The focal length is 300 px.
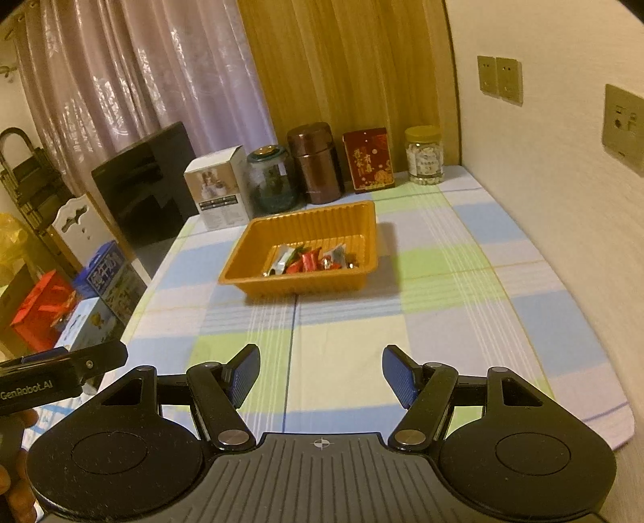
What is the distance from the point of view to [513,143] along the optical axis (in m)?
0.473

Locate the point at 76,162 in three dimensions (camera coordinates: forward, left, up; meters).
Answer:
(1.479, 1.762, 0.827)

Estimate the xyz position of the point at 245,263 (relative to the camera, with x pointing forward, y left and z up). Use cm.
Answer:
(57.6, 15.2, 3.0)

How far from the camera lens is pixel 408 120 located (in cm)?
70.7

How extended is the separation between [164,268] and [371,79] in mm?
718

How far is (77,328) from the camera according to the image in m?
0.715

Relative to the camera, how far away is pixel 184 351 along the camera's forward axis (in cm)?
47.9

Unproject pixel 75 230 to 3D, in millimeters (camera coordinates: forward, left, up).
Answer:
(1136, 1267, 246)

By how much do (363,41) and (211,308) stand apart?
71.5 centimetres

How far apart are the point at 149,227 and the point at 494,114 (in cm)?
115.6

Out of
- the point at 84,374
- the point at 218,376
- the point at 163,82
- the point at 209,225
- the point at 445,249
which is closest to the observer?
the point at 218,376

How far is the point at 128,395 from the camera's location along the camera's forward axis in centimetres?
6.9

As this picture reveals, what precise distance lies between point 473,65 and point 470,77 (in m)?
0.042

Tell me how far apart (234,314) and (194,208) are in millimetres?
692

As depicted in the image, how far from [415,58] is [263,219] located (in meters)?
0.567

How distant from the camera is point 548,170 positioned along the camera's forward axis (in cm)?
38.4

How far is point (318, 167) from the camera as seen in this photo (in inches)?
27.62

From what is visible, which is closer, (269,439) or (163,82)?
(269,439)

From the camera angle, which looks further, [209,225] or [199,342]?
[209,225]

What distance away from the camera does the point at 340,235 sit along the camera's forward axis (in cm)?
62.7

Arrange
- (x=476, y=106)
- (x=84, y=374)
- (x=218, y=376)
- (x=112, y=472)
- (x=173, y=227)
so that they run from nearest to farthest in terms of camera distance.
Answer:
(x=112, y=472)
(x=218, y=376)
(x=84, y=374)
(x=476, y=106)
(x=173, y=227)

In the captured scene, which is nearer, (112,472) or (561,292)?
(112,472)

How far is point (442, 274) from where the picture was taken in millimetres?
487
